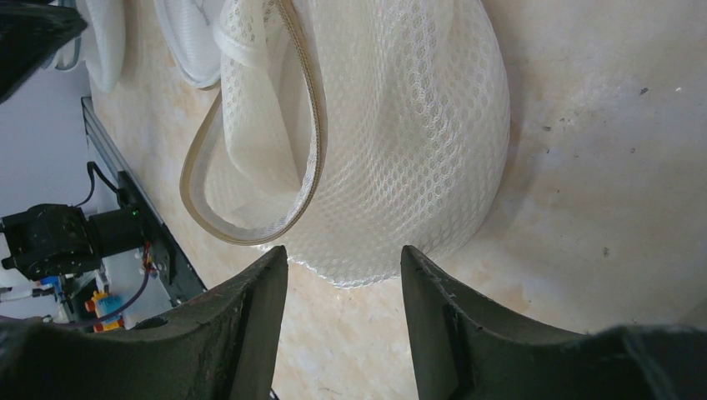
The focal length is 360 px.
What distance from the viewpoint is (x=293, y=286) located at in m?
0.28

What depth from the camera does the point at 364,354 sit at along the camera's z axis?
0.24 meters

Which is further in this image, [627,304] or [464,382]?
[627,304]

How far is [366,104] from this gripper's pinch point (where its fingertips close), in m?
0.06

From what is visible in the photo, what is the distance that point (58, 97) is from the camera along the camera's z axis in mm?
632

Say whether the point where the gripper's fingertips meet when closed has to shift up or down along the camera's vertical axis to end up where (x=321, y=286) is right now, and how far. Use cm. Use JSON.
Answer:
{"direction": "down", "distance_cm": 3.9}

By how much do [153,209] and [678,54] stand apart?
556mm

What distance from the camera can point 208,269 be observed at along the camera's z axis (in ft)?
1.36

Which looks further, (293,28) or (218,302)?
(293,28)

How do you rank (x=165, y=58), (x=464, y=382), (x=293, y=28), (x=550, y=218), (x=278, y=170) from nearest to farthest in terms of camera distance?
(x=464, y=382), (x=550, y=218), (x=293, y=28), (x=278, y=170), (x=165, y=58)

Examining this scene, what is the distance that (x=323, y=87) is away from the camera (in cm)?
16.2

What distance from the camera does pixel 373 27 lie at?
142 mm

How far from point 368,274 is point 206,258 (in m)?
0.30

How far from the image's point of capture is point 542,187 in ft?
0.45

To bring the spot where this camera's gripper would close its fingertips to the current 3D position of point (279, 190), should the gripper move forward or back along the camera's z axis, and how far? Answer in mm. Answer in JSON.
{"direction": "forward", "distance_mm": 50}

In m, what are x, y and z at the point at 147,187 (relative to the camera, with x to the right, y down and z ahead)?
(-0.292, -0.021, 0.506)

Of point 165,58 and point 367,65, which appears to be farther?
point 165,58

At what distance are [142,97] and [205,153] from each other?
295mm

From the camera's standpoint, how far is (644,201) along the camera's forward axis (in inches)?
4.51

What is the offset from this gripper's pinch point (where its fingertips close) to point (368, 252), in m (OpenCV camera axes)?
(0.011, 0.002, 0.016)

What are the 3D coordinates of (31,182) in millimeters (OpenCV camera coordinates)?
(-616, -39, 680)

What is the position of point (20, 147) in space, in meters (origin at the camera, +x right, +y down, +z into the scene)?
(-0.595, -0.099, 0.636)

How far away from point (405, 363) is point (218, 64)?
0.25 metres

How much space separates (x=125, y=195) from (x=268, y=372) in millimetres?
553

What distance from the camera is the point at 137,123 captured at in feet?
1.52

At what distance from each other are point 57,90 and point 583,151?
0.80 m

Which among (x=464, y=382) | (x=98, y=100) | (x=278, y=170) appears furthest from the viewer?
(x=98, y=100)
